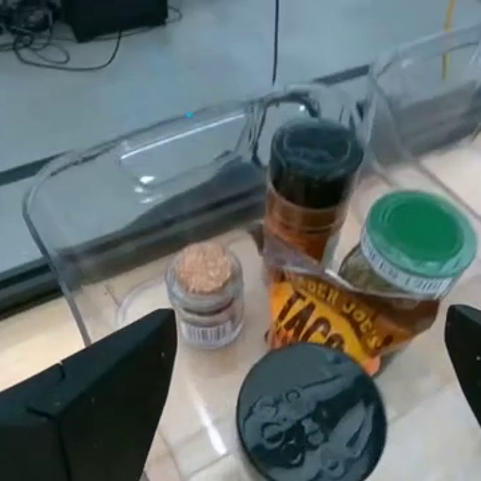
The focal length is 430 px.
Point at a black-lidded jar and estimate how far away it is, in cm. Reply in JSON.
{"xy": [313, 400], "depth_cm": 12.7}
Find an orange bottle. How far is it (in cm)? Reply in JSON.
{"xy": [313, 187], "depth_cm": 19.9}
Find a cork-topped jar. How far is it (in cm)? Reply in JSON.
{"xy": [205, 289], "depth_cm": 21.3}
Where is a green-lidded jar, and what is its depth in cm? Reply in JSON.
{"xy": [413, 243], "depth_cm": 16.7}
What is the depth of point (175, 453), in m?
0.22
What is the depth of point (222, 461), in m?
0.22
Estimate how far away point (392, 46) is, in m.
2.09
